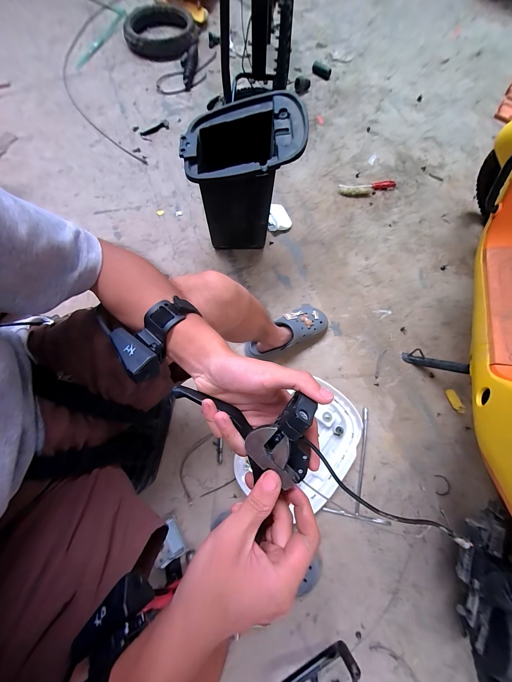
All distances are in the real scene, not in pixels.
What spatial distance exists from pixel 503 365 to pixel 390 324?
0.999 feet

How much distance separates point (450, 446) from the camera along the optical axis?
669mm

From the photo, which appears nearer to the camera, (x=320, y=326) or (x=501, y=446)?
(x=501, y=446)

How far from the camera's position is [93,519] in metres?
0.320

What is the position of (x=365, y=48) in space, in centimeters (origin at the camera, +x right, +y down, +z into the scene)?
(54.9, -147.2, 118.6)

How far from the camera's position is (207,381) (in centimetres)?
24.6

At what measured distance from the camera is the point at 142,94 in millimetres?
992

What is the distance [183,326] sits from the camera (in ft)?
0.856

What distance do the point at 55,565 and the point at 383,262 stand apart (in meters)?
1.047

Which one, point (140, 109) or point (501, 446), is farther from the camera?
point (140, 109)

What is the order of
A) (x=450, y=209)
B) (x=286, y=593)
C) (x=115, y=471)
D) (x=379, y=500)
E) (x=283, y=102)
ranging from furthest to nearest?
(x=450, y=209)
(x=379, y=500)
(x=283, y=102)
(x=115, y=471)
(x=286, y=593)

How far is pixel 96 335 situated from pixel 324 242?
79.1cm

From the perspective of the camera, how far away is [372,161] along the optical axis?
37.98 inches

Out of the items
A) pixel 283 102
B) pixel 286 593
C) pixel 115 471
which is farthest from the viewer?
pixel 283 102

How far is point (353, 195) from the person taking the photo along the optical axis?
92.4cm

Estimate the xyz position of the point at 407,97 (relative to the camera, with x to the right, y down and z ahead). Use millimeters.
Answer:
(675, -1091, 1055)

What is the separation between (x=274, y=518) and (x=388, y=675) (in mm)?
723

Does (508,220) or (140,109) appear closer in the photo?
(508,220)

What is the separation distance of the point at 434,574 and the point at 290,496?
69.9 centimetres

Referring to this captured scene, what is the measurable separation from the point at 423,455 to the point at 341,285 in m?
0.561

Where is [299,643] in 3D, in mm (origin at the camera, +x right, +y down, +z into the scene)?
(100, 694, 541)

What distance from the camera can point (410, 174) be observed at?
0.967 meters

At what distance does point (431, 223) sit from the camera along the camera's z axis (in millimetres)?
895
